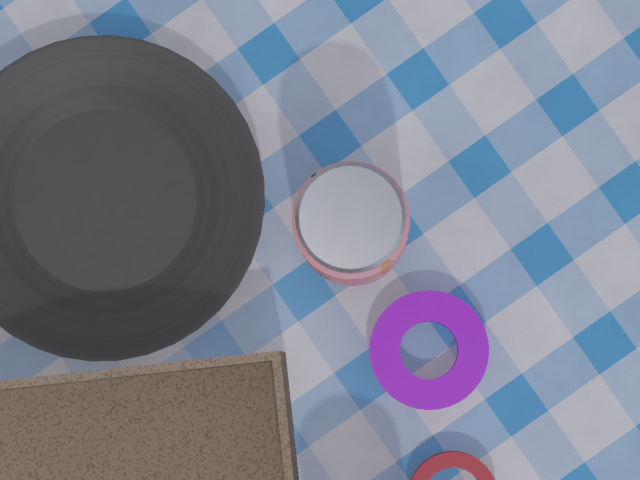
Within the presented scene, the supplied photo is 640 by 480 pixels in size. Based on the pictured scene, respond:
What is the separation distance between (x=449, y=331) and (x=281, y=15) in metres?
0.20

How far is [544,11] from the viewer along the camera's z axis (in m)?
1.29

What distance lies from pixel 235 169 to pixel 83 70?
0.10m

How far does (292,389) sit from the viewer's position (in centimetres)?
128.6

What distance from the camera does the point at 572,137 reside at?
1.29 metres

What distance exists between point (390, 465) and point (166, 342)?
142mm

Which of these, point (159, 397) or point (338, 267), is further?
point (159, 397)

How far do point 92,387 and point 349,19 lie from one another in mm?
251

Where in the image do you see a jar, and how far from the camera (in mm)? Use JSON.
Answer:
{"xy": [351, 222], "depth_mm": 1178}

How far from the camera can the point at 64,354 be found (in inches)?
49.94

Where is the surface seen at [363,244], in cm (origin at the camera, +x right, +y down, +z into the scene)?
(2.2, 0.2, 117.8)

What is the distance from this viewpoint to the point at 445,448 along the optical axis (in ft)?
4.21

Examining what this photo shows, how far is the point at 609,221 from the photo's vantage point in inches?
50.68

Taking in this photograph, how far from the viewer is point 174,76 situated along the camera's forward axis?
1281mm

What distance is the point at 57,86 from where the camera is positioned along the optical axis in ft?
4.22

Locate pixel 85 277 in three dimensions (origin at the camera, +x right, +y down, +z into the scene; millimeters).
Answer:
(-131, 21, 1288)

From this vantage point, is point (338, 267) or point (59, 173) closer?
point (338, 267)
